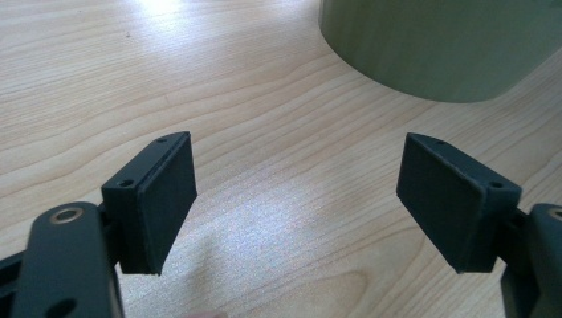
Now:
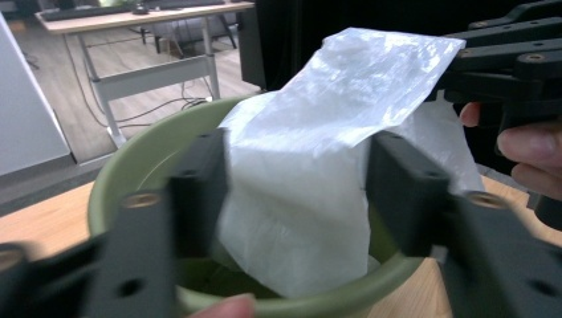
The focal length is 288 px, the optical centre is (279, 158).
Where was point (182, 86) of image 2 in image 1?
out of view
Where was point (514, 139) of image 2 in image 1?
out of view
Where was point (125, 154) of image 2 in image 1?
out of view
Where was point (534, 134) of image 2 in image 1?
out of view
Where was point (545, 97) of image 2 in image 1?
moved
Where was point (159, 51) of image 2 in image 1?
out of view
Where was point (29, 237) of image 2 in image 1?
out of view
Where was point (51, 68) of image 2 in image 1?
out of view
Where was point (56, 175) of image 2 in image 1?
out of view
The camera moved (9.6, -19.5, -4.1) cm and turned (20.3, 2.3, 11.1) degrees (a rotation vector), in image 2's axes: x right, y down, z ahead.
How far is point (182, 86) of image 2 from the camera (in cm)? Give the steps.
Same point in image 1: out of view, so can't triangulate
Depth ≈ 251.4 cm
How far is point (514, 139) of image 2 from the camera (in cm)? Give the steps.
Same point in image 1: out of view, so can't triangulate
Depth ≈ 12.4 cm
